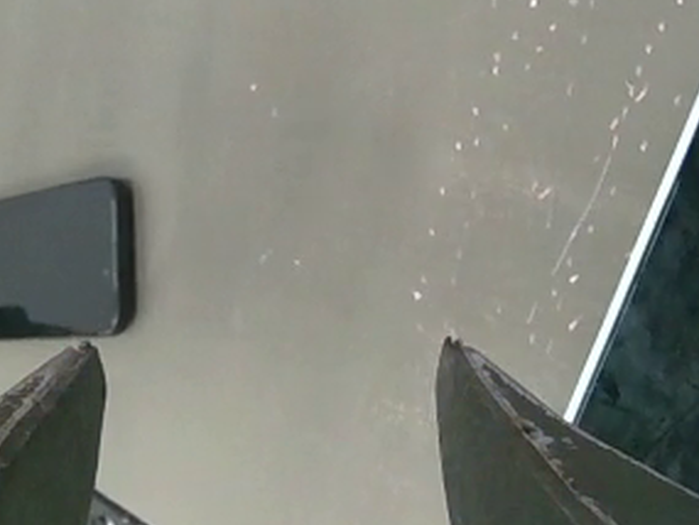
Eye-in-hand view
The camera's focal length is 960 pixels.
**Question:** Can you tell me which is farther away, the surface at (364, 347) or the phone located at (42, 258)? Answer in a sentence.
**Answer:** Comparing the surface at (364, 347) with the phone located at (42, 258), the object at greater depth is the phone located at (42, 258).

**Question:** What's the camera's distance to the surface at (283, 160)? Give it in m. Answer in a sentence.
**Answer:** Looking through the camera, the surface at (283, 160) is about 0.367 m away.

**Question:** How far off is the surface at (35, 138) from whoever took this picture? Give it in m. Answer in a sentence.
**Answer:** The distance between the camera and the surface at (35, 138) comes out to 0.469 m.

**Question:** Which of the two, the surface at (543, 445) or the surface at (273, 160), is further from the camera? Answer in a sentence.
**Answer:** Between the surface at (543, 445) and the surface at (273, 160), the greater distance from the camera belongs to the surface at (273, 160).

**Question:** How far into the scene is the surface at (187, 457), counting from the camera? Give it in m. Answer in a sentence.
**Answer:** The distance between the lens and the surface at (187, 457) is 0.397 m.

